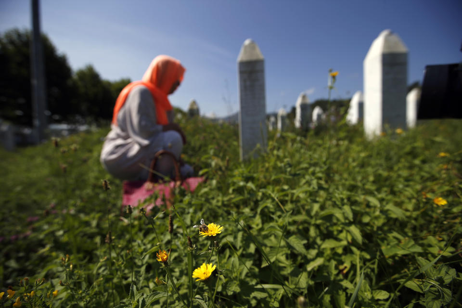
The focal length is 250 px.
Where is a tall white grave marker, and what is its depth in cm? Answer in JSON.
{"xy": [251, 99], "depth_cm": 224.4}
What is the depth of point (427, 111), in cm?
127.0
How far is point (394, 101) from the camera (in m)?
3.24
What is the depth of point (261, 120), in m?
2.26
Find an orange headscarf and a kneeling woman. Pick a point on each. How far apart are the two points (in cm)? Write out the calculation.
Orange headscarf: pixel (155, 86), depth ~ 179.1 cm
Kneeling woman: pixel (145, 123), depth ~ 165.8 cm
Difference across the image ~ 28.9 cm
Depth difference = 179.1 - 165.8 = 13.3 cm
Total distance = sqrt(difference across the image**2 + depth difference**2) = sqrt(28.9**2 + 13.3**2) = 31.8 cm
